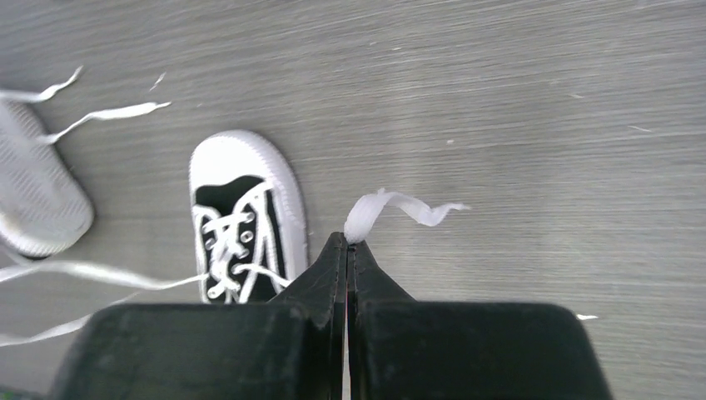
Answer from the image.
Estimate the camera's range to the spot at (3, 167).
Its depth is about 36.9 centimetres.
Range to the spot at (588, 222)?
I'd estimate 26.5 centimetres.
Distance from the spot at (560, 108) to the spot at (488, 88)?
About 5.5 centimetres, straight-line.
